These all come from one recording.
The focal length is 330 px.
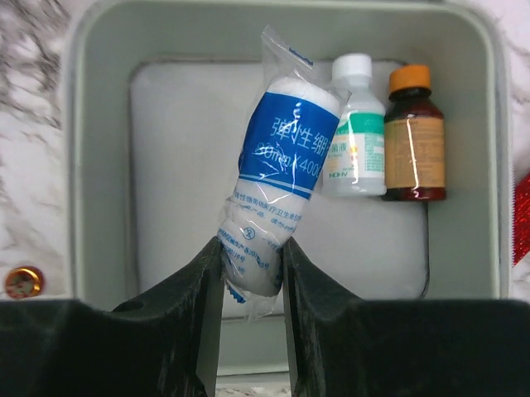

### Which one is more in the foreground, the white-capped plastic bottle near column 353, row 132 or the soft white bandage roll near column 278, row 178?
soft white bandage roll

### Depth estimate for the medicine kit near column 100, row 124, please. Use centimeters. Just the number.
19.7

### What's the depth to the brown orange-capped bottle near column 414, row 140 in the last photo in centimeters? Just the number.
22.3

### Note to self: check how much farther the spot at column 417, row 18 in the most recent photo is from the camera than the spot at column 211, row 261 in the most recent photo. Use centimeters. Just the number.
9.6

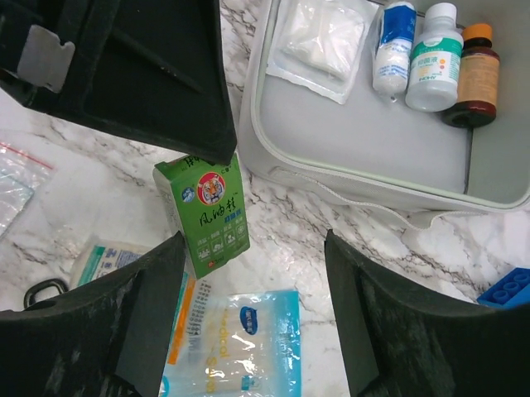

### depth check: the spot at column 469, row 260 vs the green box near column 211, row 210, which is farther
spot at column 469, row 260

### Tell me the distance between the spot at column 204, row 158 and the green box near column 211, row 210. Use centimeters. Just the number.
2.5

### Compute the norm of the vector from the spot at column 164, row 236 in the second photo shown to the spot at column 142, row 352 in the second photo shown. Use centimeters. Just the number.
19.6

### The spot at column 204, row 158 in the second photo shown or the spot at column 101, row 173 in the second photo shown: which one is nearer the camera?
spot at column 204, row 158 in the second photo shown

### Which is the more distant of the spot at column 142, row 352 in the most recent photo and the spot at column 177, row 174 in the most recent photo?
spot at column 177, row 174 in the most recent photo

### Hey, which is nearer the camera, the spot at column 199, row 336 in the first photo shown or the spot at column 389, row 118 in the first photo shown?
spot at column 199, row 336 in the first photo shown

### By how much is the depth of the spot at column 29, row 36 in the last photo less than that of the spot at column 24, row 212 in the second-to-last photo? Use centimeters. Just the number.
18.9

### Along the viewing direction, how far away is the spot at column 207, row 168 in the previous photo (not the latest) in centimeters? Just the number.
25.4

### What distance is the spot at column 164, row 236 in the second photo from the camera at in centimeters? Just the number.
28.6

